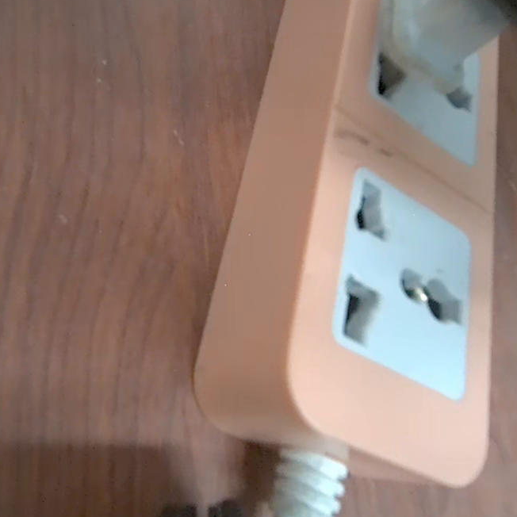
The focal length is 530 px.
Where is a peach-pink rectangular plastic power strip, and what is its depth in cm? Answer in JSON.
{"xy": [314, 238], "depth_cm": 8.9}
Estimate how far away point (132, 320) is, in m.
0.10
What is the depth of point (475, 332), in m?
0.10
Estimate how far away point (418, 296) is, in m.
0.10
